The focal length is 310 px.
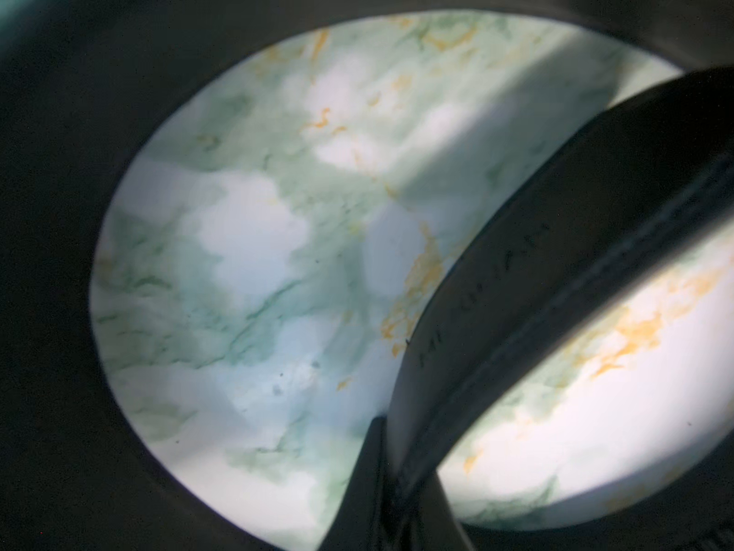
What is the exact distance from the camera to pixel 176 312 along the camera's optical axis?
0.086 m

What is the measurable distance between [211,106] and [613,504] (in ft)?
0.548

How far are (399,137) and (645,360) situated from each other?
0.088 meters

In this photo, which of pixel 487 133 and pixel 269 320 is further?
pixel 269 320

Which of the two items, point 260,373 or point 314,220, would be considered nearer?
point 314,220

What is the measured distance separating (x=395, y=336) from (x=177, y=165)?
0.065 m

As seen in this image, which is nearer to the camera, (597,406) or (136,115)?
(136,115)

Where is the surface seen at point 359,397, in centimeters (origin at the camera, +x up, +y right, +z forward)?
(-3.4, -0.2, 9.4)

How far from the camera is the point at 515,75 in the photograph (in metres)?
0.057

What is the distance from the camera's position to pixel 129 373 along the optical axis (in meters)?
0.097

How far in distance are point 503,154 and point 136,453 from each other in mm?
135

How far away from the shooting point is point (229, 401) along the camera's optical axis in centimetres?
9.9

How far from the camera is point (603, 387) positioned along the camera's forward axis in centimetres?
8.6

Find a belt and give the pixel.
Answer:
[576, 267]

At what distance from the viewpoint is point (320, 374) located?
92mm

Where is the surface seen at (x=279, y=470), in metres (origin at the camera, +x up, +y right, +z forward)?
(-0.062, -0.029, 0.111)

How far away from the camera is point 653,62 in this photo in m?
0.054

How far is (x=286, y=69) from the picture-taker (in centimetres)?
6.0
